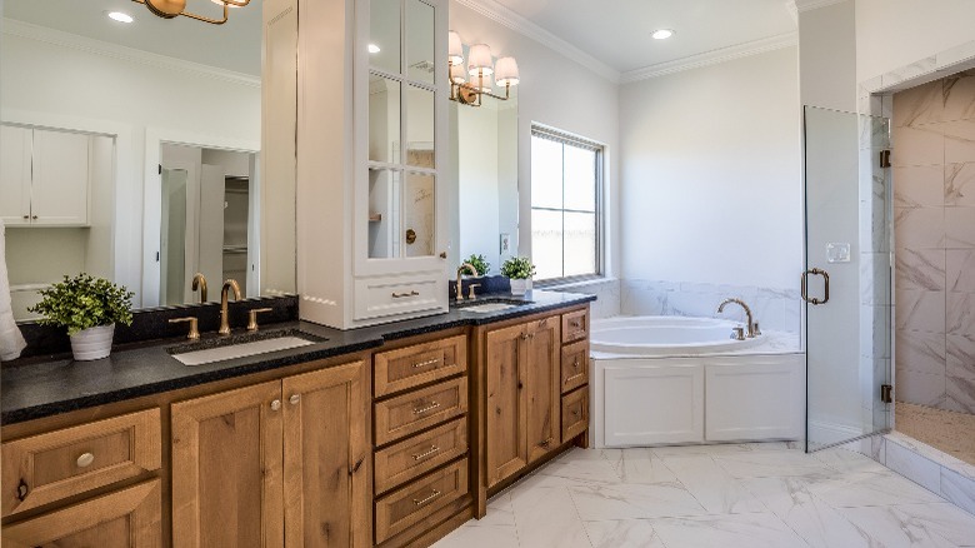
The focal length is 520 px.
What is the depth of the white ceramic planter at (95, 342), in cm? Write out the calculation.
Endpoints: (70, 341), (112, 341)
True span ≈ 12.3 cm
Span in the image = 112 - 70 = 42 px
Depth = focal length · true span / span in the image = 520 · 12.3 / 42 = 152.3 cm
